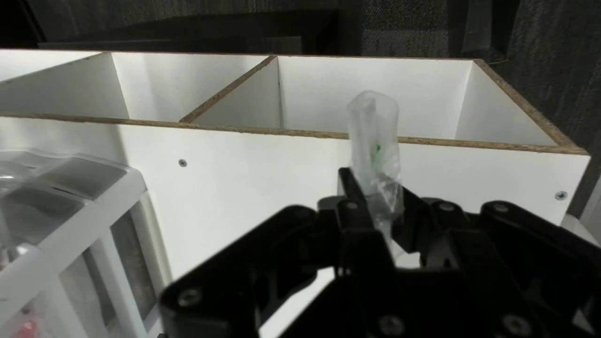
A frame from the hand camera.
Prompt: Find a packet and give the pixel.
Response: 373,131

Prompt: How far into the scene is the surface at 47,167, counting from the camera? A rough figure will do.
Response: about 31 centimeters

